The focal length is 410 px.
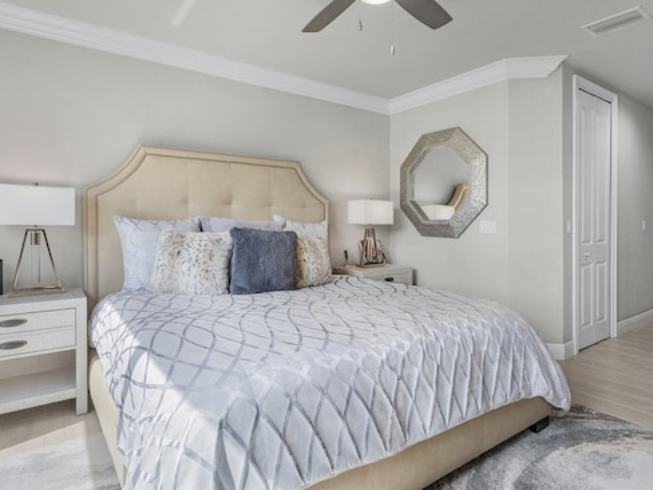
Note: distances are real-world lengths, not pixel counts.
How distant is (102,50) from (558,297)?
4107mm

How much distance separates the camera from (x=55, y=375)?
2.74m

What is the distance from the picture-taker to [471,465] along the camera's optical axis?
1.98m

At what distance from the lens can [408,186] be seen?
4496 millimetres

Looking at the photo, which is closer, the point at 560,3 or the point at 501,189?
the point at 560,3

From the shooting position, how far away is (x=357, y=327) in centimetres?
176

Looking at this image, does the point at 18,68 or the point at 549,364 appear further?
the point at 18,68

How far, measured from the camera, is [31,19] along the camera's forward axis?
8.98 ft

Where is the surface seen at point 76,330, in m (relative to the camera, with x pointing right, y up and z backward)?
(-1.49, -0.50, -2.53)

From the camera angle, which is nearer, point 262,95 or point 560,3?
point 560,3

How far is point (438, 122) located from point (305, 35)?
176cm

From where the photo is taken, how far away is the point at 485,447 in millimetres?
1967

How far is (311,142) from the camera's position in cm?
412

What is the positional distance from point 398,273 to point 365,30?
2233 mm

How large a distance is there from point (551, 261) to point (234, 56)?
3200mm

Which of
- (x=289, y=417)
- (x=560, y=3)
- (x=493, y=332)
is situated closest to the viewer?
(x=289, y=417)

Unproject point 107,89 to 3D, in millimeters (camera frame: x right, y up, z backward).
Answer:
(-1614, 1155, -3056)

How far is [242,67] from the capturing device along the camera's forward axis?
11.7 feet

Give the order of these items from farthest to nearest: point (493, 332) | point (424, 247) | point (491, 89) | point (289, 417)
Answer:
point (424, 247), point (491, 89), point (493, 332), point (289, 417)

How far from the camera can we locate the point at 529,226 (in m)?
3.57

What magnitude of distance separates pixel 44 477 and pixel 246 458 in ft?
4.59

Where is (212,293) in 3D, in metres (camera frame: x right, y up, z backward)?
(-0.70, -0.30, -2.57)

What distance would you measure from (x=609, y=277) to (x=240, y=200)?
3702 mm
